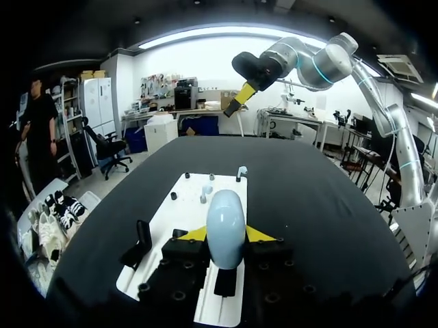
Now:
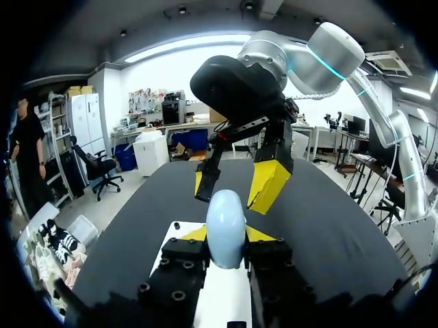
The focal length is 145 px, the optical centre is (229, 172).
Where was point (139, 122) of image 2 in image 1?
[151, 107]
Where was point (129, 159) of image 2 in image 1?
[139, 142]
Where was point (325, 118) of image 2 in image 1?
[334, 114]
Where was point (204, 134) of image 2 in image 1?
[215, 121]
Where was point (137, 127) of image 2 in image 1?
[148, 111]
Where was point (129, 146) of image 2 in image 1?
[140, 129]
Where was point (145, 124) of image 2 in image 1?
[156, 109]
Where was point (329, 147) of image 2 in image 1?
[336, 144]
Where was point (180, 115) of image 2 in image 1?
[192, 101]
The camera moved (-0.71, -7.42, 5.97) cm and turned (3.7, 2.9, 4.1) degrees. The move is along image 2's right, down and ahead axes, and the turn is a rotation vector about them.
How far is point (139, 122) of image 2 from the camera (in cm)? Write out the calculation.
In image 1: (151, 107)
Lens distortion: too large to triangulate
Estimated depth ≈ 273.3 cm
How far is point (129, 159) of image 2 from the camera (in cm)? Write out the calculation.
In image 1: (139, 142)
Lens distortion: too large to triangulate
Estimated depth ≈ 239.4 cm
